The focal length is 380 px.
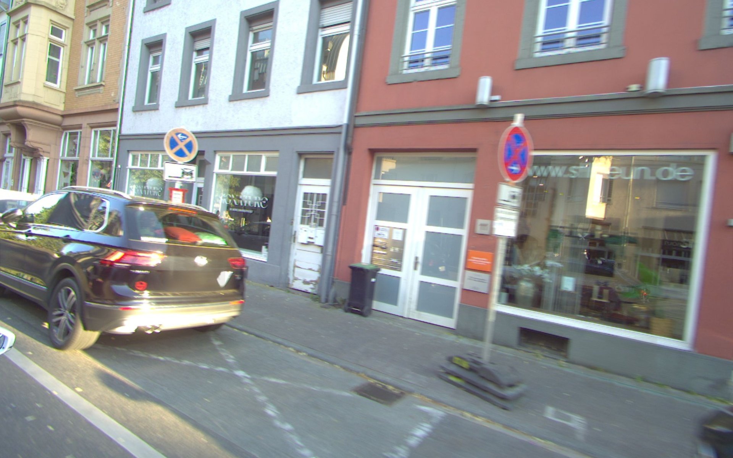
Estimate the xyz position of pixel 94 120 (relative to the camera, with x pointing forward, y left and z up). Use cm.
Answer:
(1348, 978, 410)

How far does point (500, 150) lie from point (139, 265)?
3.71m

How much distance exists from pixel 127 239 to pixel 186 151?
366cm

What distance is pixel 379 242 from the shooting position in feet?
25.0

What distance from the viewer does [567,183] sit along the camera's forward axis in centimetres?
648

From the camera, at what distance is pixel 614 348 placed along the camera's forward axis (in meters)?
5.17

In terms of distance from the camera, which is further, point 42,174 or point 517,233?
point 42,174

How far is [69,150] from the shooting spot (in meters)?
15.4

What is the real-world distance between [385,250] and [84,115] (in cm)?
1319

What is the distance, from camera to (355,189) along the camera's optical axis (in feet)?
24.8

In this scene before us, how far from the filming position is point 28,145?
47.2 feet

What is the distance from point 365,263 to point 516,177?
163 inches

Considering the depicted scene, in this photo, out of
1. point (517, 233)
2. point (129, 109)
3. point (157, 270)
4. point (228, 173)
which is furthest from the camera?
point (129, 109)

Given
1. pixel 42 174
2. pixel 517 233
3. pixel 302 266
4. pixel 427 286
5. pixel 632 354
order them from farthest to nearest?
pixel 42 174 > pixel 302 266 > pixel 427 286 > pixel 632 354 > pixel 517 233

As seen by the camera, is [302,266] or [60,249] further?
[302,266]

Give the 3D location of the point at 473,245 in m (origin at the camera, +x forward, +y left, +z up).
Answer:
(6.33, -1.77, -0.10)

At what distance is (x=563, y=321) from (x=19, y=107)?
18674 mm

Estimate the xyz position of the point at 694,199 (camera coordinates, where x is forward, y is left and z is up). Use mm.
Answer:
(7937, -6866, 816)

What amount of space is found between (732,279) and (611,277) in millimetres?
4771

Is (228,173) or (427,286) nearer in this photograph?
(427,286)

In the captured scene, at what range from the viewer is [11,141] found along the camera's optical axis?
18694 mm

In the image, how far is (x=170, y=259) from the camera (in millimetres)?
3905

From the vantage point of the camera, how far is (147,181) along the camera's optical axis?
1302 centimetres
